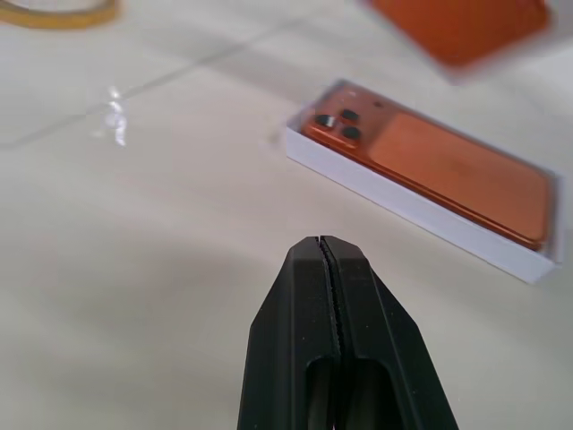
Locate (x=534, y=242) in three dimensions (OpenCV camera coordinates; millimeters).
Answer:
(133, 14, 186)

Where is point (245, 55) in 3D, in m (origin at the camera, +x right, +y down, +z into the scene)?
(-0.036, -0.142, 0.308)

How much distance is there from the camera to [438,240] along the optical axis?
8.20 inches

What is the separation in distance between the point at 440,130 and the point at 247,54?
177 mm

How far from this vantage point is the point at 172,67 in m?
0.277

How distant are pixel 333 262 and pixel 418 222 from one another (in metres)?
0.150

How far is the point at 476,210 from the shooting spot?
0.194m

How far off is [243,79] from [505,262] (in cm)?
22.5

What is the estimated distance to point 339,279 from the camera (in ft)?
0.236

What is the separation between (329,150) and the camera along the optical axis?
212mm

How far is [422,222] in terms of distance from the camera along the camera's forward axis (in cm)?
20.9

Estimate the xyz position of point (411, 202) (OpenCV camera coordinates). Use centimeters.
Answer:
(7.2, -0.8, 20.4)

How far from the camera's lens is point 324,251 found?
83 millimetres

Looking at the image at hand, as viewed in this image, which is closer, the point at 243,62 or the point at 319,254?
the point at 319,254

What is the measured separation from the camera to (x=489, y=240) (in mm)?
193

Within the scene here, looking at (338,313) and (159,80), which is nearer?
(338,313)

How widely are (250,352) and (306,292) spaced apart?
0.015 metres

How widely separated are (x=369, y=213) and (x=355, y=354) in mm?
163

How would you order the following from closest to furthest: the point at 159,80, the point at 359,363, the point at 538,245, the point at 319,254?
the point at 359,363
the point at 319,254
the point at 538,245
the point at 159,80

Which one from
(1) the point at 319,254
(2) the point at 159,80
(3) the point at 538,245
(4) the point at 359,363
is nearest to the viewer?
(4) the point at 359,363

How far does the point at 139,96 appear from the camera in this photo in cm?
24.8

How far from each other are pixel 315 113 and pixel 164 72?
5.12 inches

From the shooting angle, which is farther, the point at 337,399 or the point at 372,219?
the point at 372,219
